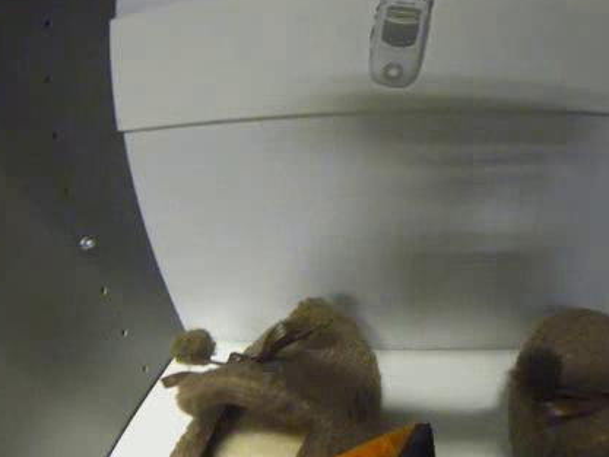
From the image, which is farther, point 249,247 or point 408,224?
point 249,247

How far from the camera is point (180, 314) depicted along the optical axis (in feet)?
1.054

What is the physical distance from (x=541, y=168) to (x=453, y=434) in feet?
0.494

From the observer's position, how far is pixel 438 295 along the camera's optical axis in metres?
0.245

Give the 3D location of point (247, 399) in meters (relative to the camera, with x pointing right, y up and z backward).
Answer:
(-0.026, -0.069, -0.168)

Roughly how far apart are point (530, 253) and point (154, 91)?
0.223 m

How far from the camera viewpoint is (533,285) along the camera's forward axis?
22.3cm

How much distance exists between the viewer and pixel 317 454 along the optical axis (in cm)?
15.6

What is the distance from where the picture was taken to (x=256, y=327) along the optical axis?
0.303m

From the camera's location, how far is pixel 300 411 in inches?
6.56

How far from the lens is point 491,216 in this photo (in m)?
0.213

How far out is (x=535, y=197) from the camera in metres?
0.201

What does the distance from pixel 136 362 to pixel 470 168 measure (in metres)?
0.232

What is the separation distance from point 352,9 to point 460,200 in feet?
0.373

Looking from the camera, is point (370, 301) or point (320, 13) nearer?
point (320, 13)

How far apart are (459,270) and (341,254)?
62mm

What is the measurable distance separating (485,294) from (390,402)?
8.4 cm

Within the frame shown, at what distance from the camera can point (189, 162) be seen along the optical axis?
25.7cm

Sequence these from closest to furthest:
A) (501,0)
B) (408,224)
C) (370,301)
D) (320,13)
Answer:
(501,0)
(320,13)
(408,224)
(370,301)

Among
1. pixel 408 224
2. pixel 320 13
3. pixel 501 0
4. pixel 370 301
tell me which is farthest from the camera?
pixel 370 301

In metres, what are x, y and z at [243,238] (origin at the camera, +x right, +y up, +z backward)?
(-0.035, -0.006, -0.269)

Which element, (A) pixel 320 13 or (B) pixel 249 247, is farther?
(B) pixel 249 247

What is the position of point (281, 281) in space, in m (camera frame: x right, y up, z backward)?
(-0.014, -0.033, -0.274)
